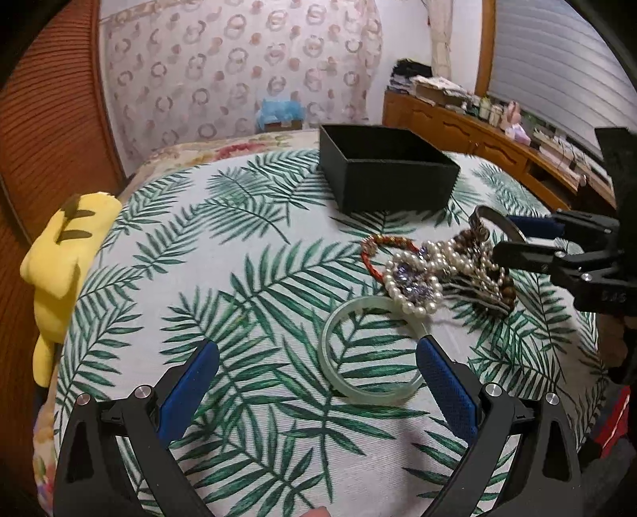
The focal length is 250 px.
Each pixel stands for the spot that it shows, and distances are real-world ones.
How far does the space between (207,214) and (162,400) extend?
8.20 inches

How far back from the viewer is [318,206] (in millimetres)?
241

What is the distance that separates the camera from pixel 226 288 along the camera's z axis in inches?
6.74

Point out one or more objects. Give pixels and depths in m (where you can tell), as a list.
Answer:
- pale green bangle [372,350]
- silver cuff [494,219]: 0.155 m
- leaf-print cloth [239,278]: 0.177 m
- red cord bracelet [374,247]

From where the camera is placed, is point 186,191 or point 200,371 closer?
point 200,371

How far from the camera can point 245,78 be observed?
1440 millimetres

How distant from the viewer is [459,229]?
0.742 ft

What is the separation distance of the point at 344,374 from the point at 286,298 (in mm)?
65

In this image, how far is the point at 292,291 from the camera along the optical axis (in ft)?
0.562

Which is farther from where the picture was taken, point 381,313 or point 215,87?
point 215,87

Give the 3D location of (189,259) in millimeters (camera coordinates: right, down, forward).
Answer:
(-110, -9, 190)

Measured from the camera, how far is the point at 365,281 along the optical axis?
0.584 feet

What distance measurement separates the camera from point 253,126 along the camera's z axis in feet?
5.772

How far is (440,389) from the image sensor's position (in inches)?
3.24

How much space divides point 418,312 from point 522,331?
0.108 meters

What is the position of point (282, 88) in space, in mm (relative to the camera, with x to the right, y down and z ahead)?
(-294, -1510, 1600)

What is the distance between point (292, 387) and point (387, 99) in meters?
2.446

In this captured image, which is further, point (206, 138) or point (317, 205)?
point (206, 138)
